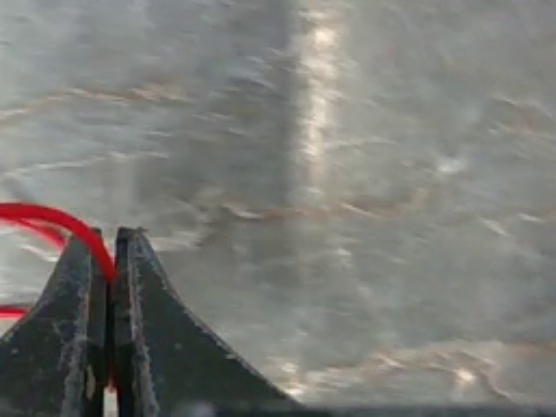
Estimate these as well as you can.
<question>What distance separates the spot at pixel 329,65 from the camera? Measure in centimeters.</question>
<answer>~16.3cm.</answer>
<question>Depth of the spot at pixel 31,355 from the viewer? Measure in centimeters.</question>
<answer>~9.0cm.</answer>
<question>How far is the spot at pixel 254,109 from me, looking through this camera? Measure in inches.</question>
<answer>~6.5in.</answer>
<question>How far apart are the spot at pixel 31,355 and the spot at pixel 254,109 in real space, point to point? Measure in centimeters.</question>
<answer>~8.5cm.</answer>
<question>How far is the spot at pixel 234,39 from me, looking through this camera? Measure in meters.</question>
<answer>~0.160m.</answer>
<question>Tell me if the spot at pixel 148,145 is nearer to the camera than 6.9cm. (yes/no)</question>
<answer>No.</answer>
